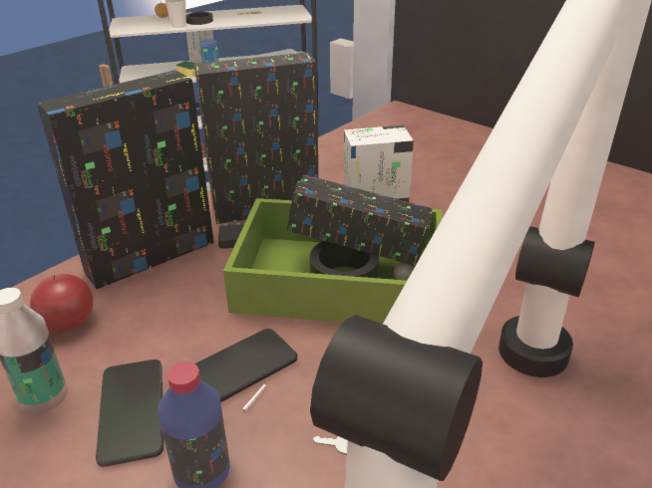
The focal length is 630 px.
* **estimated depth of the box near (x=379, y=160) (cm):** 101
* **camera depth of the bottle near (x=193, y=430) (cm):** 61
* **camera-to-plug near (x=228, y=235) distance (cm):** 104
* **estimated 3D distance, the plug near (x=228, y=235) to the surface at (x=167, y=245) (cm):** 10
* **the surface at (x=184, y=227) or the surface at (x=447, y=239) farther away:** surface at (x=184, y=227)
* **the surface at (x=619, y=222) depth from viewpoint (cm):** 109
